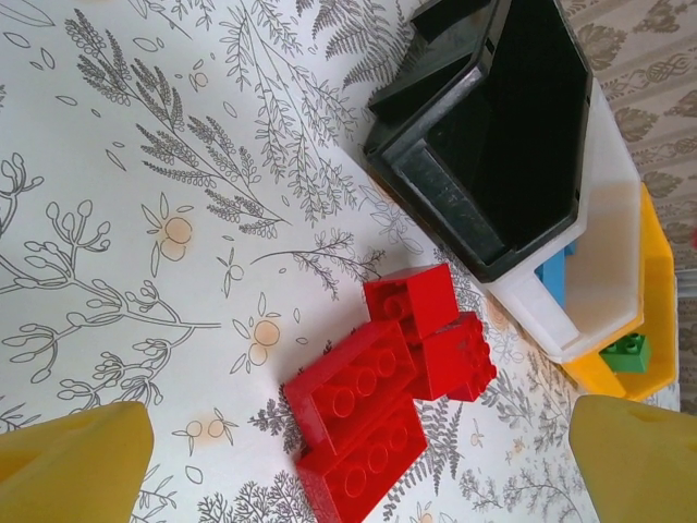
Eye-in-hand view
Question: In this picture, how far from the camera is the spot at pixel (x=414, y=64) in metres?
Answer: 0.277 metres.

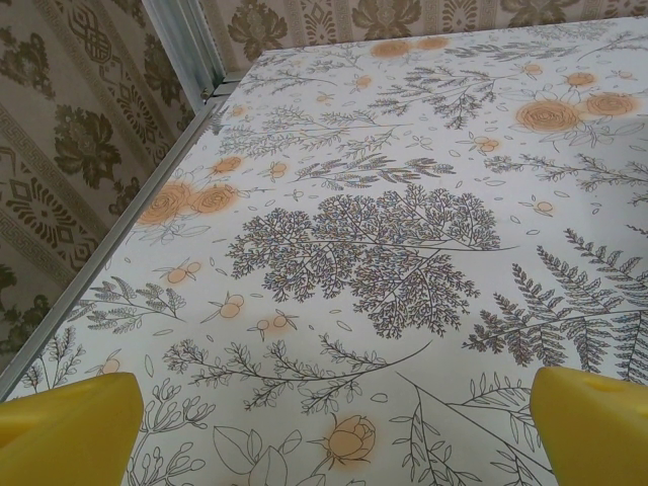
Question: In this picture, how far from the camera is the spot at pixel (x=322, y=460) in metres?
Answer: 0.155 metres.

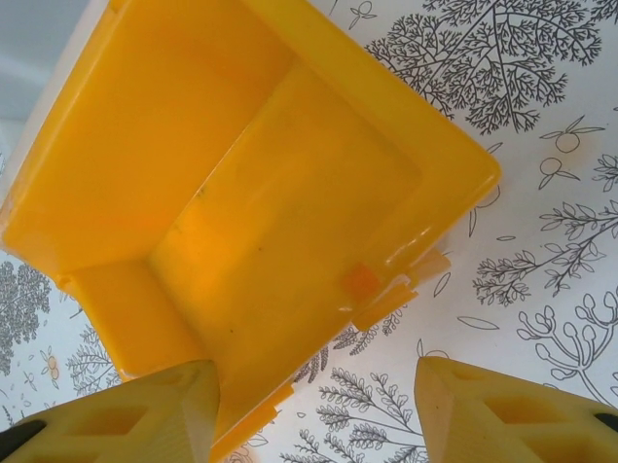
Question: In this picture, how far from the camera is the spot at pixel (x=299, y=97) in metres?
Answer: 0.166 metres.

